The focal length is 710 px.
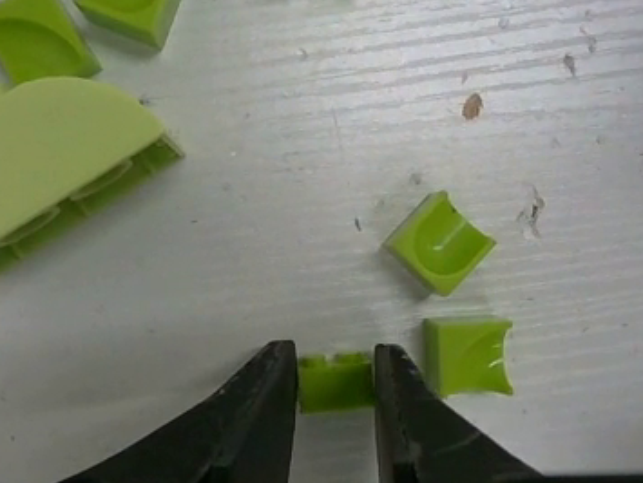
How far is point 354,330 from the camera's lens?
15.5 centimetres

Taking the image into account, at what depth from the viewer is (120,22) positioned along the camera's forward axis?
141 mm

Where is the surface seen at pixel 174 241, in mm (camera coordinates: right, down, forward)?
(-31, 0, 152)

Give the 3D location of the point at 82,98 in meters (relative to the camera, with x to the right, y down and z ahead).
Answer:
(-0.039, -0.023, 0.120)

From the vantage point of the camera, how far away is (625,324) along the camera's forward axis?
159 millimetres

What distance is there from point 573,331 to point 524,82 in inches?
2.27

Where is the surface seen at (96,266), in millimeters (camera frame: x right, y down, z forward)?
(-47, 5, 151)

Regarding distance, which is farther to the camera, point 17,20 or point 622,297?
point 622,297

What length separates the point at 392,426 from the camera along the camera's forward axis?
100mm

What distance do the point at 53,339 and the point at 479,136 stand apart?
0.101 meters

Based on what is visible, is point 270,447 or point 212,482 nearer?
point 212,482

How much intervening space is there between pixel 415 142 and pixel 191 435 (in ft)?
0.284

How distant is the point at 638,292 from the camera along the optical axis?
15.9cm

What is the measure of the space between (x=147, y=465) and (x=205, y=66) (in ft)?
0.309

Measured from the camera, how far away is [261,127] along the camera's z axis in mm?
153

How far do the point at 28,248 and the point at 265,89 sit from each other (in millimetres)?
59

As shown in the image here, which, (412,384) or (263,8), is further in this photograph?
(263,8)

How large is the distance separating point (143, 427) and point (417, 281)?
67 millimetres

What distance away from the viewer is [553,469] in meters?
0.158

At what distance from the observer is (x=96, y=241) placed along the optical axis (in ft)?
0.496

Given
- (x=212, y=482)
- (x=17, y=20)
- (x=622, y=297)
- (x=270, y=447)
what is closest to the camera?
(x=212, y=482)

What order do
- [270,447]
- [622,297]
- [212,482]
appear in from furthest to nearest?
[622,297] → [270,447] → [212,482]

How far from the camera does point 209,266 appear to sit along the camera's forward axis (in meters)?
0.153
